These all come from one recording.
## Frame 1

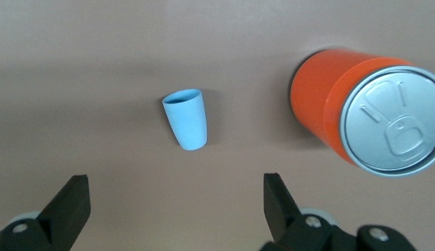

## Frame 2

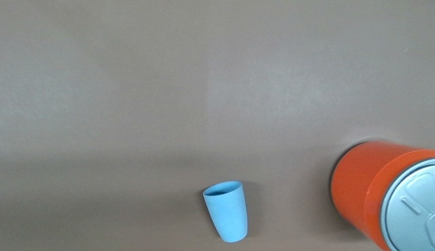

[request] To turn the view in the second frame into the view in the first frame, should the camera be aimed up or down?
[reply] down
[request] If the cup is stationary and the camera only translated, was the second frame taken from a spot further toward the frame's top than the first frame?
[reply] yes
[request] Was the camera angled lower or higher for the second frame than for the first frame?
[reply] higher
